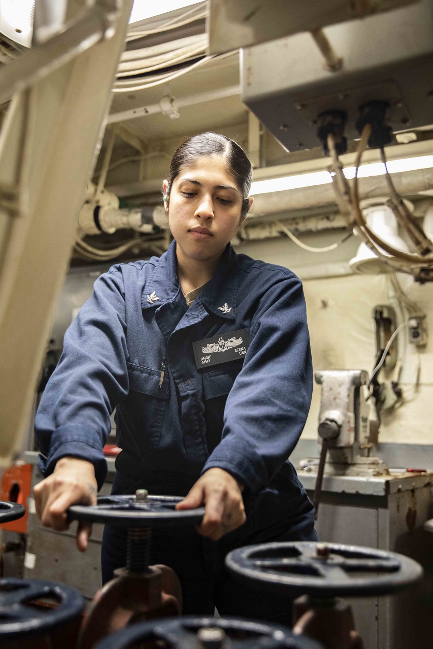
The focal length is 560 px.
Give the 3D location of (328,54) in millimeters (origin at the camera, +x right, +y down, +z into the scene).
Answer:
(159, -386, 804)

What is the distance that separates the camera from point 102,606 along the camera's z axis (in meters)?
0.82

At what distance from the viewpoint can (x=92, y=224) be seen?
137 inches

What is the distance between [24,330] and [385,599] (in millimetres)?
1959

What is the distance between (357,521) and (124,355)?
1.42 metres

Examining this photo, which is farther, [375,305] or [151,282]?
[375,305]

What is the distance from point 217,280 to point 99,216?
228cm

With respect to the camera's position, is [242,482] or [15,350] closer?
[15,350]

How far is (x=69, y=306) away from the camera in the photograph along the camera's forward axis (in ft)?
13.5

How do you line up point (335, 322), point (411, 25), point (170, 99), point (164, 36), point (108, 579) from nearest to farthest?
1. point (411, 25)
2. point (108, 579)
3. point (164, 36)
4. point (170, 99)
5. point (335, 322)

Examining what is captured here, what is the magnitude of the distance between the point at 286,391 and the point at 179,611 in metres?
0.42

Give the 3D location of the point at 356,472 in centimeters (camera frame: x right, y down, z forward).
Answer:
(58, 61, 234)

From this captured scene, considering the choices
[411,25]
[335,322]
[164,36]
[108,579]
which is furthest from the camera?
[335,322]

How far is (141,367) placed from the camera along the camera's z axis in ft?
4.13

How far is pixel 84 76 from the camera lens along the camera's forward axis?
2.34 feet

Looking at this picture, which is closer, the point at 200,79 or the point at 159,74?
the point at 159,74

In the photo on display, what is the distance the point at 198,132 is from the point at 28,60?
3466 millimetres

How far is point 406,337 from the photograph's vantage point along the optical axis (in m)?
3.28

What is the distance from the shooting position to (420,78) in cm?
81

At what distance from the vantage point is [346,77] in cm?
82

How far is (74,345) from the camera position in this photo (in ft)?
3.86

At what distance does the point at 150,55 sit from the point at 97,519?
1948 mm

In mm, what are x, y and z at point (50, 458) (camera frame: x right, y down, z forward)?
(-282, 228, 958)
